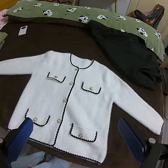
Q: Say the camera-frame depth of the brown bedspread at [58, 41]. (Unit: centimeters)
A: 77 cm
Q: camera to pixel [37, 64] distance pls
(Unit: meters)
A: 0.63 m
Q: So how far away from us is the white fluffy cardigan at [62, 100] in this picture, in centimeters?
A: 52 cm
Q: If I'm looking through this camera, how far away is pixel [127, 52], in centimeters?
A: 73 cm
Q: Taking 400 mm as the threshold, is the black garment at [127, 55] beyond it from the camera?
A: yes
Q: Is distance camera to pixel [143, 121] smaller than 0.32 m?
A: no
